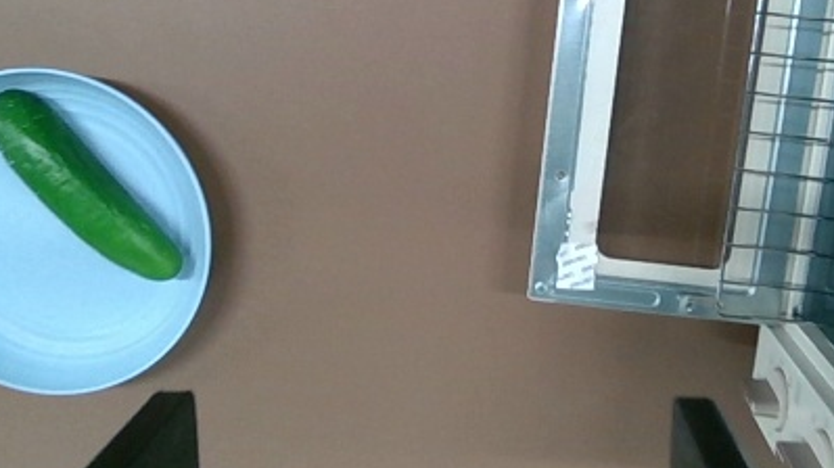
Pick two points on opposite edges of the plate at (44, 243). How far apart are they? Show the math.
True span ~ 22.8 cm
Edges: (44, 69), (44, 393)
Span in pixels = 393 - 69 = 324 px
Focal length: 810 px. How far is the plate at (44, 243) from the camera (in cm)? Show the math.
Depth = focal length * true span / span in pixels = 810 * 22.8 / 324 = 57.0 cm
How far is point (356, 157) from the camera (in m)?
0.556
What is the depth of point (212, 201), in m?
0.561
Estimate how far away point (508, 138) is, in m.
0.554
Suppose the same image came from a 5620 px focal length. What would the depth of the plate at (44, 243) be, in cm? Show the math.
Depth = focal length * true span / span in pixels = 5620 * 22.8 / 324 = 395.5 cm
